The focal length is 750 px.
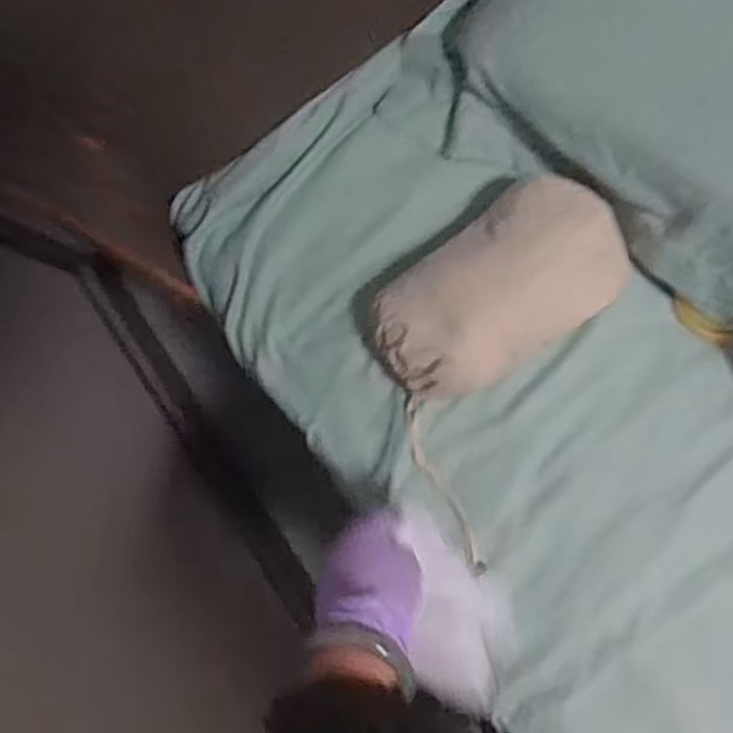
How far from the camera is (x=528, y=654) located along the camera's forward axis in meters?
0.63

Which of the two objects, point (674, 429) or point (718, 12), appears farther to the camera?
point (674, 429)

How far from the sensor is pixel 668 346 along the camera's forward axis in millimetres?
625

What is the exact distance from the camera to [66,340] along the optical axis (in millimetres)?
921

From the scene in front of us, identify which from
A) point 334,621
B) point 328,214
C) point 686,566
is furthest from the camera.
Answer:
point 328,214

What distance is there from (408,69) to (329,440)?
33.7 cm

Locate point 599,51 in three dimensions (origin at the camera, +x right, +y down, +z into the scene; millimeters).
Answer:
(176, -238, 570)

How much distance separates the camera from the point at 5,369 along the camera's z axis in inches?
32.59

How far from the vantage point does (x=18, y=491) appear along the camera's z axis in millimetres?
793

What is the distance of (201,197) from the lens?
0.70 meters

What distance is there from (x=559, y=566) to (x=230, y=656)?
0.55 m

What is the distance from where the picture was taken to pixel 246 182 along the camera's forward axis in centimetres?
68.4

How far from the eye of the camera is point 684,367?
2.044 ft

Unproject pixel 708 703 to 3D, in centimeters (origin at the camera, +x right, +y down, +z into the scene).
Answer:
(27.6, 27.2, 60.8)

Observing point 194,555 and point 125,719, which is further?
point 194,555

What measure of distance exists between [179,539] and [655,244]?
69.2cm

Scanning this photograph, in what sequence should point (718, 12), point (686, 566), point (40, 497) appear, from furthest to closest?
1. point (40, 497)
2. point (686, 566)
3. point (718, 12)

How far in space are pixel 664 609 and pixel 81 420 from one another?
669 millimetres

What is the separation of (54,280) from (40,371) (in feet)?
0.42

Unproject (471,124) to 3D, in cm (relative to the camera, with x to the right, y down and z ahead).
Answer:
(9.0, -20.9, 65.1)

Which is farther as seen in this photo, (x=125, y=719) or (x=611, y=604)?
(x=125, y=719)

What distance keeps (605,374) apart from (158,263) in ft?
1.38

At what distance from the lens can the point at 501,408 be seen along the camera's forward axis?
63.9 centimetres
